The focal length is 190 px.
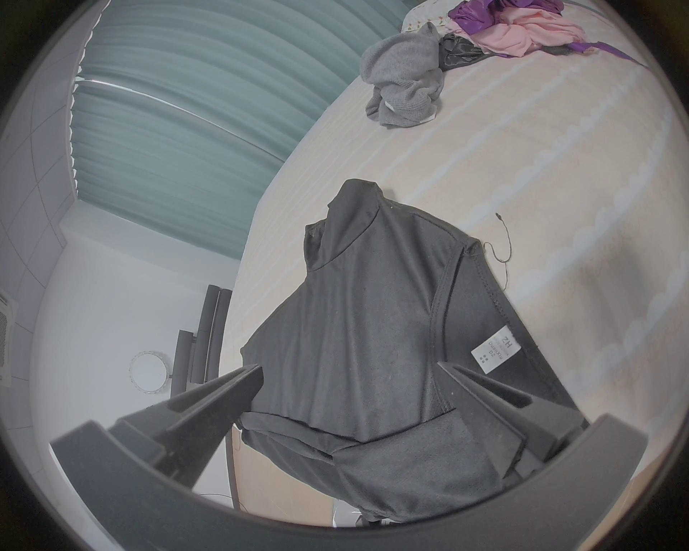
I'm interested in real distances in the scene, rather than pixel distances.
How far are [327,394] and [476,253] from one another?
22.0 cm

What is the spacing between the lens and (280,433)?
24.6cm

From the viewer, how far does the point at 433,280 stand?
0.504 feet

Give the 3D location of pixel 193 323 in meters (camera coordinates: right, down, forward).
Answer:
(-1.819, 0.582, 1.827)

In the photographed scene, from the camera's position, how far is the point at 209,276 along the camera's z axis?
2167 mm

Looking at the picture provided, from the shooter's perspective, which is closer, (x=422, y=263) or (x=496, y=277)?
(x=496, y=277)

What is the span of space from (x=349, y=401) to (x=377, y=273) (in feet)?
0.472

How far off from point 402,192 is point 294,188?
1.760 feet

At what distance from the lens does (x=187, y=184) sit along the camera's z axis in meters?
1.392

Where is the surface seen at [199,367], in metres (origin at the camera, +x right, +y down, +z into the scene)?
(-1.580, 0.996, 1.574)

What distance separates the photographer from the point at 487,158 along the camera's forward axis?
14.1 cm

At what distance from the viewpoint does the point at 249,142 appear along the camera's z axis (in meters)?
1.203

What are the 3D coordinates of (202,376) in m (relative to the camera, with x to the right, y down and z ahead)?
(-1.543, 1.093, 1.560)

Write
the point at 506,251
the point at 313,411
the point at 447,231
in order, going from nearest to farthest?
the point at 506,251 < the point at 447,231 < the point at 313,411

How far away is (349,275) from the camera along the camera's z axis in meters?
0.235

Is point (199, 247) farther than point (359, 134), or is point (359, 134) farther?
point (199, 247)

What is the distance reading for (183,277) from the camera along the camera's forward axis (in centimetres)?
189.8

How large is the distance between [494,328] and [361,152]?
371 millimetres

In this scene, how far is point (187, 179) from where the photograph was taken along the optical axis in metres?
1.348

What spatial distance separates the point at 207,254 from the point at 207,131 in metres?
1.687

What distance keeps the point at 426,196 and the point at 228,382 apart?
23.4 centimetres

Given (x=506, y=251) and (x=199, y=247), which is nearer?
(x=506, y=251)

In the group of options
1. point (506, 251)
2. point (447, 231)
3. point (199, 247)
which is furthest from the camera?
point (199, 247)
